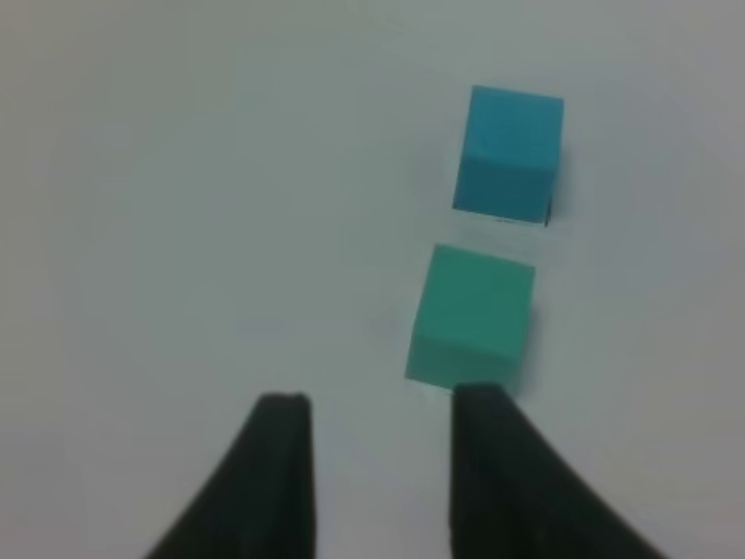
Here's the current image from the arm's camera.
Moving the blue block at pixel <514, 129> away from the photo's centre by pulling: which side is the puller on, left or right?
right
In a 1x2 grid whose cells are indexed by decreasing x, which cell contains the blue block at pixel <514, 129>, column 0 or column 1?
column 0
